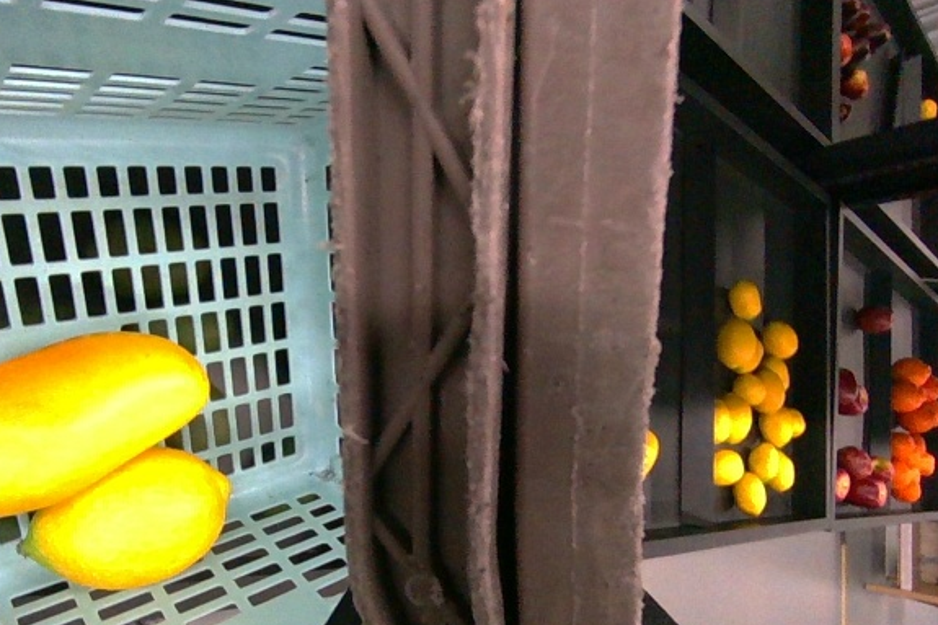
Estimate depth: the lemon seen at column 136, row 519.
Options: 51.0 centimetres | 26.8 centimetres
26.8 centimetres

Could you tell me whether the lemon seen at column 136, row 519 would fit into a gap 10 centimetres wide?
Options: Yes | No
Yes

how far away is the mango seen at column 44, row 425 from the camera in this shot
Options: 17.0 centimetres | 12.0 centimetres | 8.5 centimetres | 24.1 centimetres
24.1 centimetres

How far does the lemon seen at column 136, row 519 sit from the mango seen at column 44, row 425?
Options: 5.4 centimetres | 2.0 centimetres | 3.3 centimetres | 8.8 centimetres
5.4 centimetres

